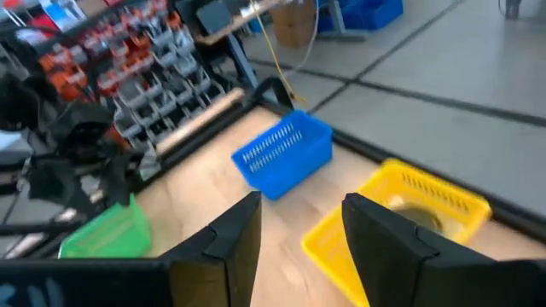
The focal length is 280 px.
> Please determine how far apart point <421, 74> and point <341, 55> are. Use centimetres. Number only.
97
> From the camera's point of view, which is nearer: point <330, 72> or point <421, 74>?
point <421, 74>
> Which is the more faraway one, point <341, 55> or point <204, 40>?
point <341, 55>
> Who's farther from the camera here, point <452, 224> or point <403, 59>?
point <403, 59>
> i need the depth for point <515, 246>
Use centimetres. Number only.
27
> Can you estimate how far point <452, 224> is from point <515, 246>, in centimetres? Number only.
5
